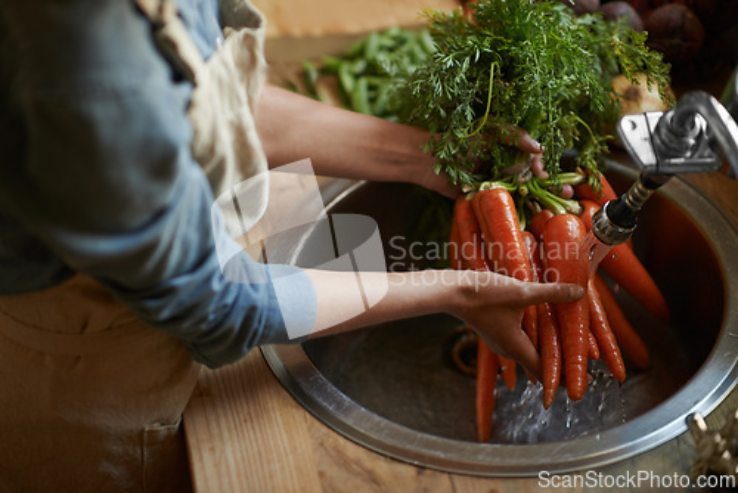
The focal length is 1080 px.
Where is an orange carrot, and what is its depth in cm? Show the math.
Location: (573, 310)
Endpoints: (563, 214), (579, 399)
Span in pixels = √((579 − 563)² + (399 − 214)²) = 186 px
Real span ≈ 17.1 cm
Depth = focal length × real span ÷ span in pixels = 1080 × 17.1 ÷ 186 = 99.3 cm
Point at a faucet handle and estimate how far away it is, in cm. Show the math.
Location: (667, 143)
Endpoints: (617, 130), (721, 161)
Span in pixels = √((721 − 617)² + (161 − 130)²) = 109 px
Real span ≈ 7.9 cm
Depth = focal length × real span ÷ span in pixels = 1080 × 7.9 ÷ 109 = 78.3 cm
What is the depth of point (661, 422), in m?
0.888
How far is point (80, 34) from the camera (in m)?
0.657
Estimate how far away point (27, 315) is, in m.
0.866
